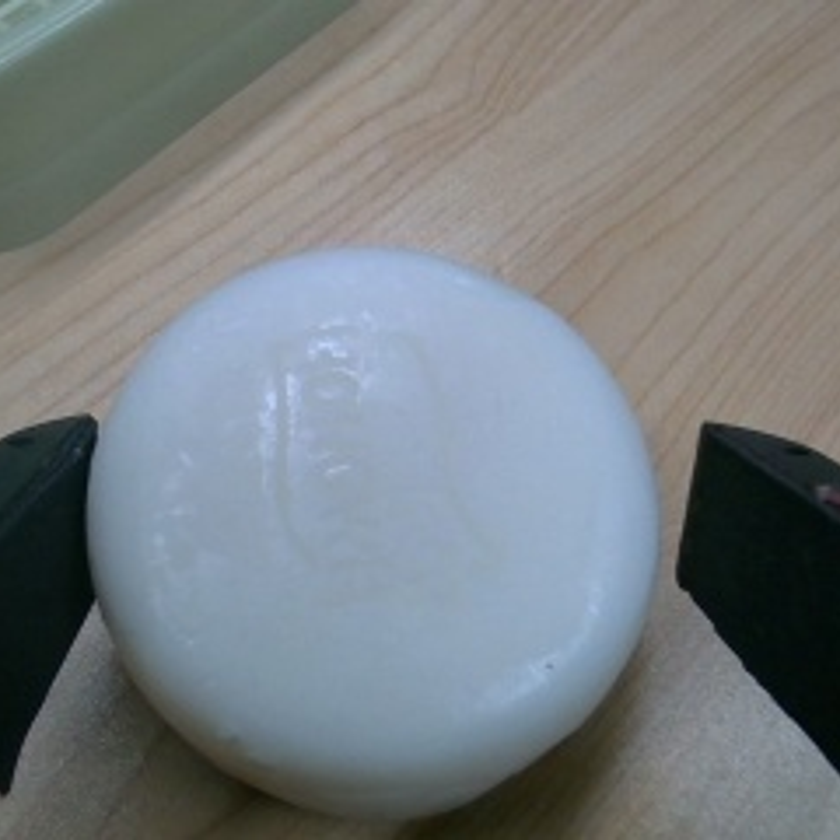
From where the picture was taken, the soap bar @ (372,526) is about 7.9 centimeters away.
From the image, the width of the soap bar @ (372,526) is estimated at 5.9 centimeters.
